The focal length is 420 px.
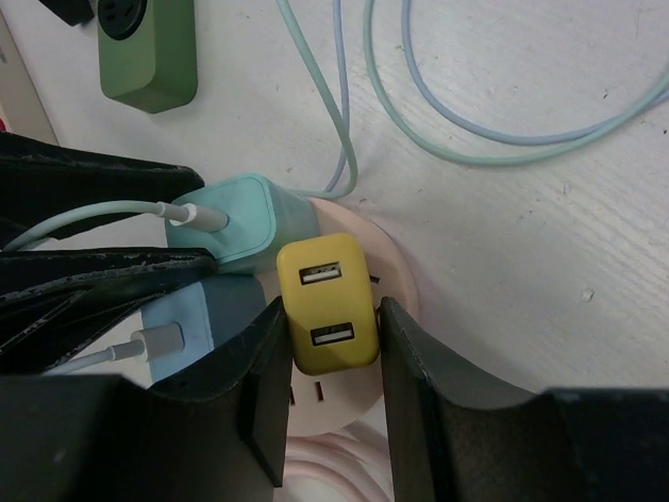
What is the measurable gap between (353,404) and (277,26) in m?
0.19

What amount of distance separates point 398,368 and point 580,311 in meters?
0.10

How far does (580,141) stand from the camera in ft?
0.50

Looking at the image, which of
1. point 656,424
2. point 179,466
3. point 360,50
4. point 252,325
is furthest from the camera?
point 360,50

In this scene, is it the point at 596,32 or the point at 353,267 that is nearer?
the point at 353,267

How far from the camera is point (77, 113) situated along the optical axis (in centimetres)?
29.0

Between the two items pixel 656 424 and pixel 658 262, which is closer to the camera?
pixel 656 424

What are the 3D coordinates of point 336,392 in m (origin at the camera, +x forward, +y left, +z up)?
(0.166, -0.001, -0.057)

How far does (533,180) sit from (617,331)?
6.5 centimetres

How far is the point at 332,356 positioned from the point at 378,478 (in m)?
0.11

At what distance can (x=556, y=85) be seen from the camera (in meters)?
0.16

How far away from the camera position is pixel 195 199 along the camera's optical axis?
0.464ft

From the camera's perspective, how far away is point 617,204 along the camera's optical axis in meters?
0.15

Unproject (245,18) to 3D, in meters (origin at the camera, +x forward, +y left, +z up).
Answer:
(0.226, 0.048, 0.125)

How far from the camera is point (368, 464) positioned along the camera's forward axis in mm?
197

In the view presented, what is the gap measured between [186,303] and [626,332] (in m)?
0.16

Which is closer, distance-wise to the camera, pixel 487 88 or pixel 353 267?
pixel 353 267

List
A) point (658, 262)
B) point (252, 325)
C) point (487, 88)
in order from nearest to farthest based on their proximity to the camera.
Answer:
point (252, 325) → point (658, 262) → point (487, 88)

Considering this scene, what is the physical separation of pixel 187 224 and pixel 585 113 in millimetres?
149

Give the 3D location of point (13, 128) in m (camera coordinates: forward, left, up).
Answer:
(0.278, 0.212, 0.081)

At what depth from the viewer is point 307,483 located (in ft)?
0.70

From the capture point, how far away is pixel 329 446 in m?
0.20

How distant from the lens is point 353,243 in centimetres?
12.5
